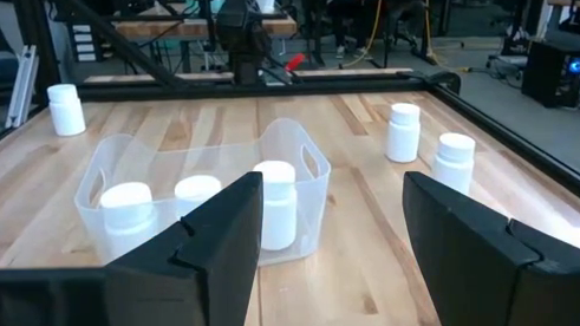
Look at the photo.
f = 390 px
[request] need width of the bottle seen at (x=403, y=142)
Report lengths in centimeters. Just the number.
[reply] 4.0
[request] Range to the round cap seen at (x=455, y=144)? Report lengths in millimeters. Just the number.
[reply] 395
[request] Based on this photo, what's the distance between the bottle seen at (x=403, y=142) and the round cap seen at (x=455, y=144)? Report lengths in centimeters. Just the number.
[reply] 10.7
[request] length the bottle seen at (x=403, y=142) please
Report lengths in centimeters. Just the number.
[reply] 7.9
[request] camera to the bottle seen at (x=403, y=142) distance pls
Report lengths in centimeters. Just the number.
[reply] 49.9
